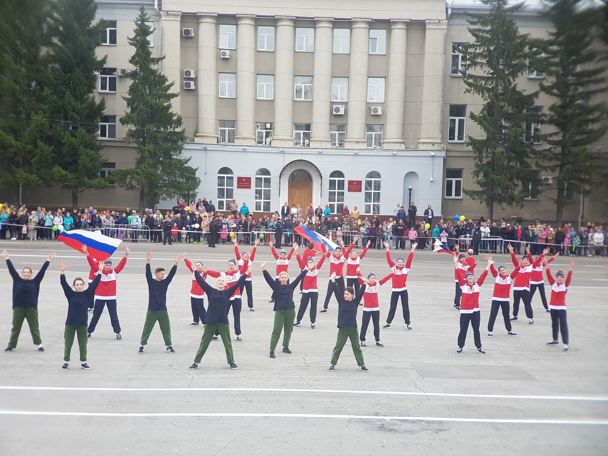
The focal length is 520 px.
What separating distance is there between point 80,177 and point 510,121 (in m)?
31.2

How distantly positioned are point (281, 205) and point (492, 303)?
25474 mm

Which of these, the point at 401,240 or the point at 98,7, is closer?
the point at 98,7

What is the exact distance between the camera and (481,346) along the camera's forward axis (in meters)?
13.5

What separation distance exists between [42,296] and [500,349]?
14734 mm

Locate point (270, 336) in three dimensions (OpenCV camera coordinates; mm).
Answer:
(-855, 2812, 13438)

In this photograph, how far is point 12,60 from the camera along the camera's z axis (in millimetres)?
1875

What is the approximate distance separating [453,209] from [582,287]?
1814 cm

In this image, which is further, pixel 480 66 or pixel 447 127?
pixel 447 127

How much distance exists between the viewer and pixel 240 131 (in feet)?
128

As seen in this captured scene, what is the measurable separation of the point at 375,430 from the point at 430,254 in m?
25.4

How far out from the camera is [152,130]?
113 feet

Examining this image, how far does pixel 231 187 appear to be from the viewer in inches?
1529

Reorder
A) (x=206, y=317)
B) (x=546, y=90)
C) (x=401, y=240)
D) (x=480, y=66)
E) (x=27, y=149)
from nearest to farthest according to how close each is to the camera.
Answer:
(x=546, y=90)
(x=27, y=149)
(x=480, y=66)
(x=206, y=317)
(x=401, y=240)

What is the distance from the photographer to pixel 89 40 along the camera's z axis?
96.9 inches

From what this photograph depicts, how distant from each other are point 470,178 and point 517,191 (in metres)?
38.6

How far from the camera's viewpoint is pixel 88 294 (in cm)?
1125

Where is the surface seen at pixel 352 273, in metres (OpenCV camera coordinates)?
(1.58, 1.47, 16.84)

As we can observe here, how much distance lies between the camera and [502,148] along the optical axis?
12.4 ft

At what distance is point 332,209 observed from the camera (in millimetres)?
39219

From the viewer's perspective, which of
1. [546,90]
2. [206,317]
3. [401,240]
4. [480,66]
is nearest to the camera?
[546,90]

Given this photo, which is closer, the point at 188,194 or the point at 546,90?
the point at 546,90

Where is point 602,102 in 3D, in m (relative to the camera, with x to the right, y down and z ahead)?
(1.01, -0.42, 1.75)
